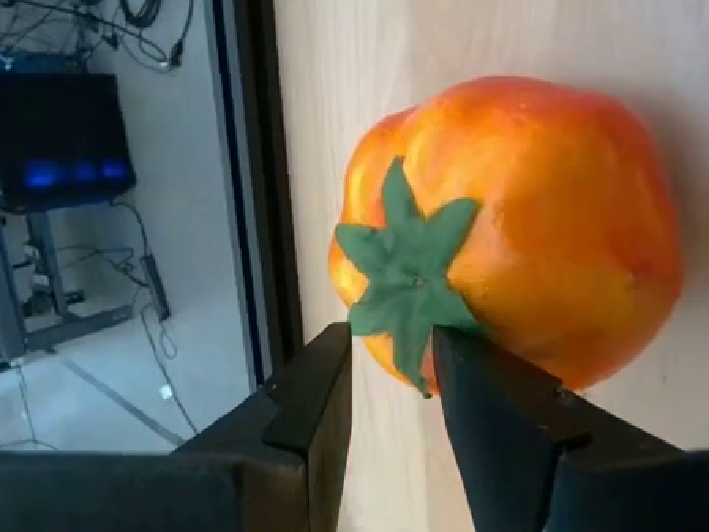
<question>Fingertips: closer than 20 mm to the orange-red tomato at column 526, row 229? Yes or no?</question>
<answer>no</answer>
